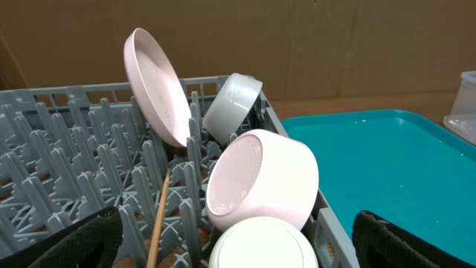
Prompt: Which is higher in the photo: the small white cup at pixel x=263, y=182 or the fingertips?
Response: the small white cup at pixel x=263, y=182

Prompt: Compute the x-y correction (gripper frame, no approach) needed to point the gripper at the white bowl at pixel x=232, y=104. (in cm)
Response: 0.9 left, 3.6 down

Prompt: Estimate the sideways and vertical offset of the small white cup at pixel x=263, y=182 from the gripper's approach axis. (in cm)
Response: 1.9 right, 4.2 down

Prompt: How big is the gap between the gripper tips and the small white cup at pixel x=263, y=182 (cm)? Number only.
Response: 9.2

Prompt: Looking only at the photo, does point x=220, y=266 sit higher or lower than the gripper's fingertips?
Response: lower

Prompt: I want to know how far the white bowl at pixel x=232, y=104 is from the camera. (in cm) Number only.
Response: 32.9

